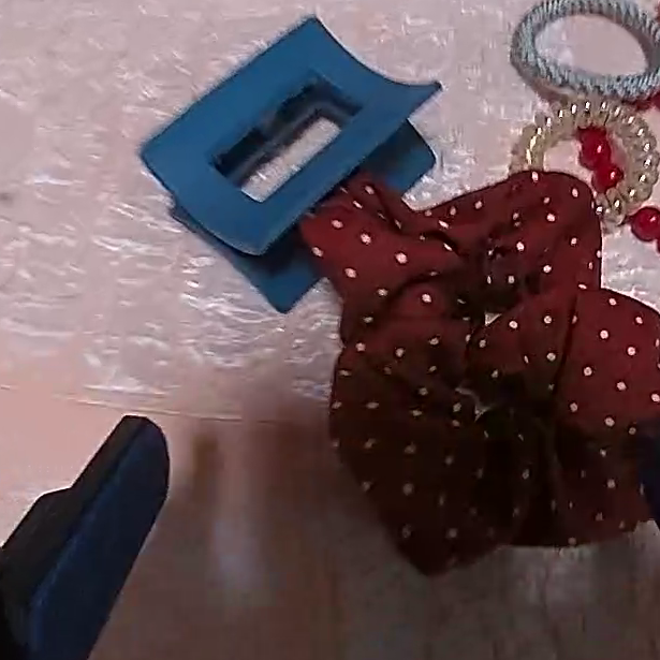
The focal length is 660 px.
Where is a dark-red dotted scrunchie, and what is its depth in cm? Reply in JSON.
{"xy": [489, 352], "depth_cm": 13.1}
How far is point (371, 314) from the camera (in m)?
0.136
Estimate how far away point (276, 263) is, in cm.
16.5
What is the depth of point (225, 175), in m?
0.167
